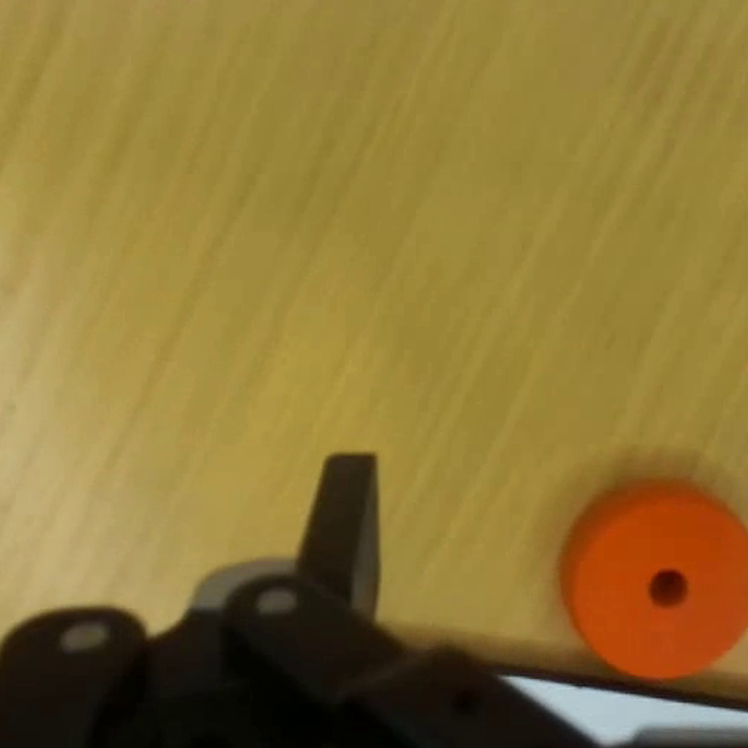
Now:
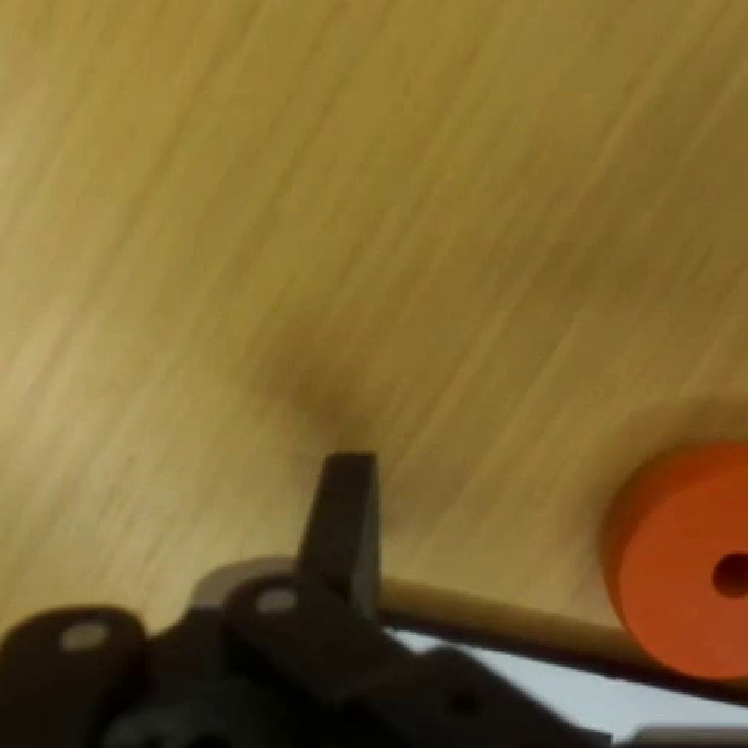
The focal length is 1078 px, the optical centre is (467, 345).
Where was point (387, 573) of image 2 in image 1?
[385, 606]
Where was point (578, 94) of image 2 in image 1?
[501, 221]
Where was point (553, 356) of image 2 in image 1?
[503, 424]
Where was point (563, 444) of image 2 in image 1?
[519, 495]
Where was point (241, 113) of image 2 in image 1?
[247, 258]
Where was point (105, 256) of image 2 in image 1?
[148, 375]
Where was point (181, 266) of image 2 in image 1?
[208, 378]
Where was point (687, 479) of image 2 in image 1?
[618, 513]
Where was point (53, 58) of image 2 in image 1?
[104, 229]
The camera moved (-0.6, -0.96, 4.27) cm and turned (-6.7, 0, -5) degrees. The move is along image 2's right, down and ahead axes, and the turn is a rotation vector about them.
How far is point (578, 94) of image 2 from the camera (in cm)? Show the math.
Match in image 1: (501, 221)
Lens distortion: small
Without the rotation = (501, 221) rotated by (6.7, 0, 5) degrees = (518, 95)
Parallax in x = 518 − 578 = -60 px
Pixels from centre = 518 − 467 = 51 px
Depth = (focal length × move right − pixels from centre × move ahead) ÷ parallax = (1078 × (-0.6) − 51 × 4.27) ÷ (-60) = (-646.8 − 217.77) ÷ (-60) = -864.57 ÷ (-60) = 14.4 cm
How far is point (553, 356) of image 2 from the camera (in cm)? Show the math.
Match in image 1: (503, 424)
Lens distortion: small
Without the rotation = (503, 424) rotated by (6.7, 0, 5) degrees = (501, 301)
Parallax in y = 301 − 356 = -55 px
Pixels from centre = 301 − 345 = -44 px
Depth = (focal length × move down − pixels from centre × move ahead) ÷ parallax = (1078 × (-0.96) − (-44) × 4.27) ÷ (-55) = (-1034.88 − (-187.88)) ÷ (-55) = -847 ÷ (-55) = 15.4 cm
